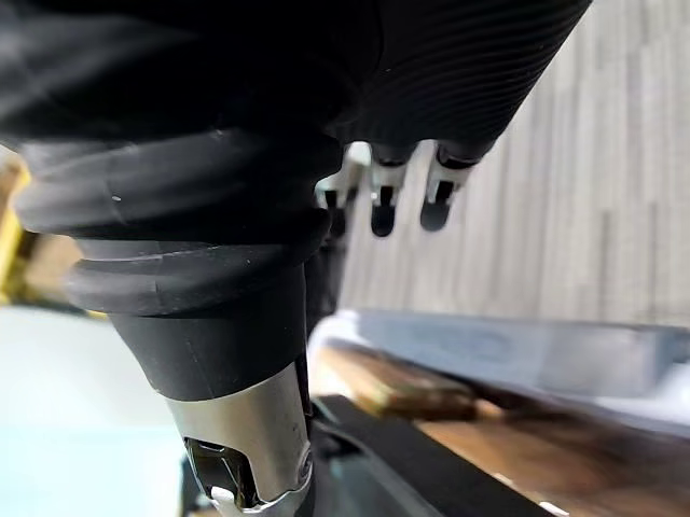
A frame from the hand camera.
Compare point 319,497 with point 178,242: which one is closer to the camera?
point 178,242

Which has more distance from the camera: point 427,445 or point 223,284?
point 427,445

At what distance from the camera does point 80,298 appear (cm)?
6.7

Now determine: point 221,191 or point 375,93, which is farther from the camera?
point 375,93

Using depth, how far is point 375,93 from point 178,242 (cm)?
6.0

